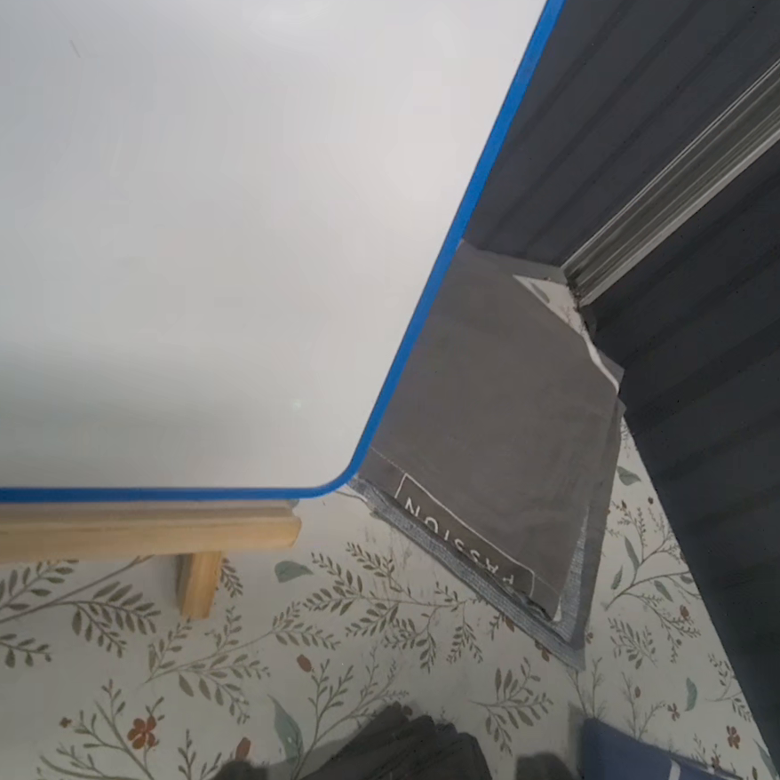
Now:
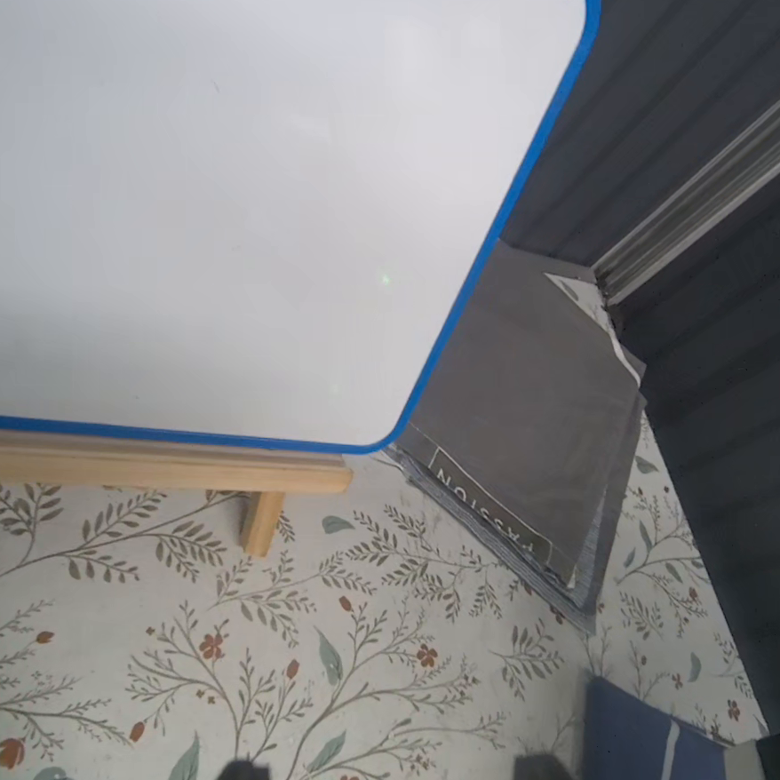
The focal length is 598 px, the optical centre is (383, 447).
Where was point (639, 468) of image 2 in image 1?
[621, 480]
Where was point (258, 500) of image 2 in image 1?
[192, 556]
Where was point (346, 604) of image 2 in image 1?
[305, 664]
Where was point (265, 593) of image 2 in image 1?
[208, 661]
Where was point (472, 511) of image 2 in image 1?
[445, 542]
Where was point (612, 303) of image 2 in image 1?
[584, 304]
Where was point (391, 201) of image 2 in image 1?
[326, 197]
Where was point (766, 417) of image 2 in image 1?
[750, 420]
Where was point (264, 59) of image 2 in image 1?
[138, 9]
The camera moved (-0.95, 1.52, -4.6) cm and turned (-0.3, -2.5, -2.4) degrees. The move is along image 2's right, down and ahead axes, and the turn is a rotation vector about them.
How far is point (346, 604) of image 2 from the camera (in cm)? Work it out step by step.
Match in image 1: (305, 664)
Lens distortion: small, but non-square pixels can throw off triangulation
Estimated depth: about 37.2 cm
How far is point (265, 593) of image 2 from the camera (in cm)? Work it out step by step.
Match in image 1: (208, 661)
Lens distortion: small, but non-square pixels can throw off triangulation
Estimated depth: about 34.9 cm
